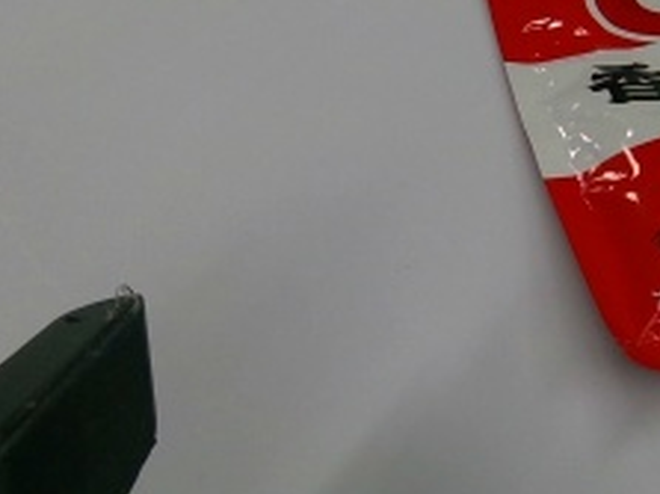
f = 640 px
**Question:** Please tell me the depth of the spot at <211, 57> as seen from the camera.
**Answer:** around 25.2 centimetres

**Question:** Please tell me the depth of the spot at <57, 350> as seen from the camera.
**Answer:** around 7.9 centimetres

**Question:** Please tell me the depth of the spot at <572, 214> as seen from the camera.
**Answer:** around 16.9 centimetres

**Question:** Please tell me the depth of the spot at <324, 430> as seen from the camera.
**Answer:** around 15.3 centimetres

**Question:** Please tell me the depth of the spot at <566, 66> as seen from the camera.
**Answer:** around 21.2 centimetres

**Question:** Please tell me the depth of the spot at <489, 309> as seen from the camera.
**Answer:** around 16.5 centimetres

